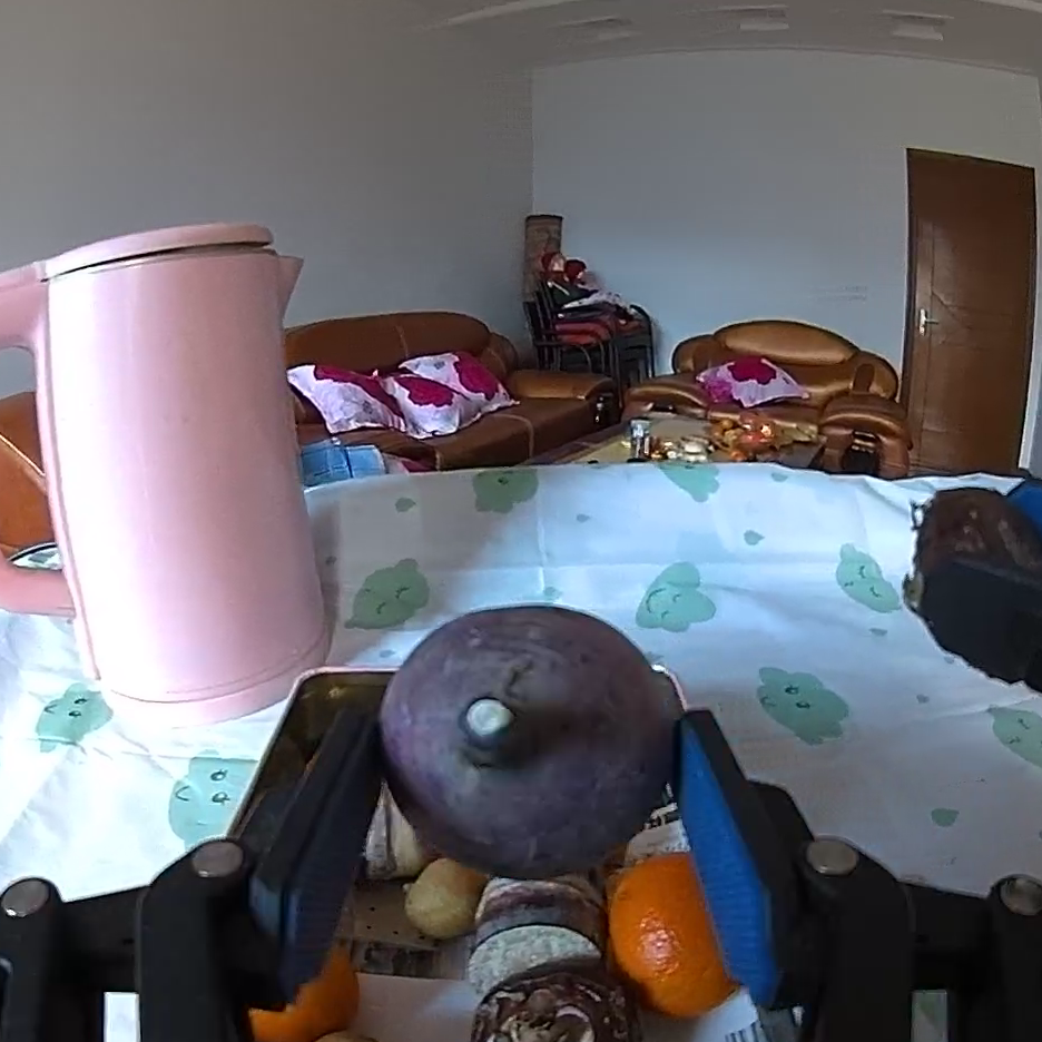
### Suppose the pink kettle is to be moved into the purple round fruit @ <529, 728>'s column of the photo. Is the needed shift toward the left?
no

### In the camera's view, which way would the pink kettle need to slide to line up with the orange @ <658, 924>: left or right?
right

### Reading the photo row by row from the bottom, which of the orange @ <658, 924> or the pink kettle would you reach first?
the orange

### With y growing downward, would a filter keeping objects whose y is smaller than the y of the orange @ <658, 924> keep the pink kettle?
yes

